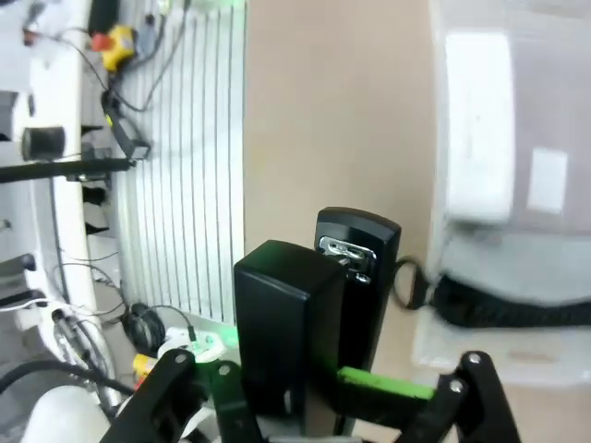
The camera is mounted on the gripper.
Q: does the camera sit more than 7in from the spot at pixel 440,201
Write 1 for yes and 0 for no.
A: 1
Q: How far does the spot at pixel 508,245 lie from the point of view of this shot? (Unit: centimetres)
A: 24.8cm
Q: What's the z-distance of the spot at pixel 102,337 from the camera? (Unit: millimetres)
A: 717mm
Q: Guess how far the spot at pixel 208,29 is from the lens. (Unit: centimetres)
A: 51.0cm
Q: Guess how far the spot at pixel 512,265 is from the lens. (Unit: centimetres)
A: 24.8cm
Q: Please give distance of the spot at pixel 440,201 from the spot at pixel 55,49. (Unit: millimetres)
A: 916mm
